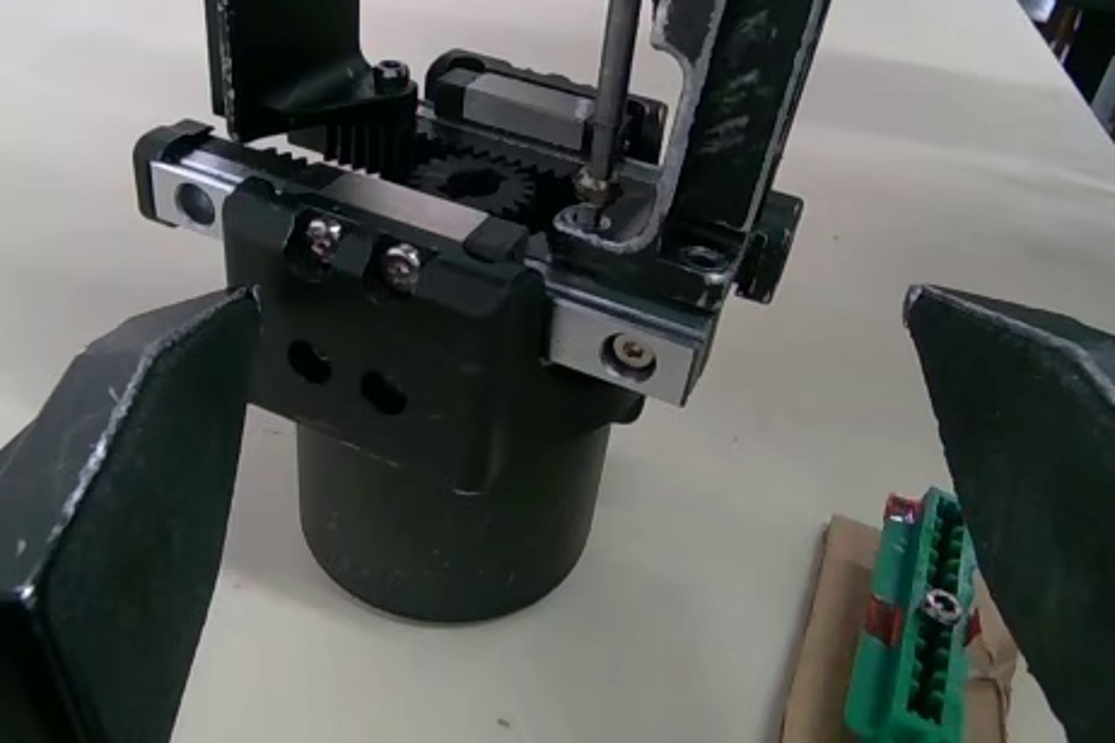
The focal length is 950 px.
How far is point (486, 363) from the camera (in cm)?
9.8
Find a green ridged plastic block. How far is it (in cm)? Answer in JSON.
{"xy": [908, 671], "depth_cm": 12.3}
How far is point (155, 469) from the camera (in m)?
0.071
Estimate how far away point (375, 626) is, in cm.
14.1
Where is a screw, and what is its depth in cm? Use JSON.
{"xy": [399, 266], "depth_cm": 10.0}
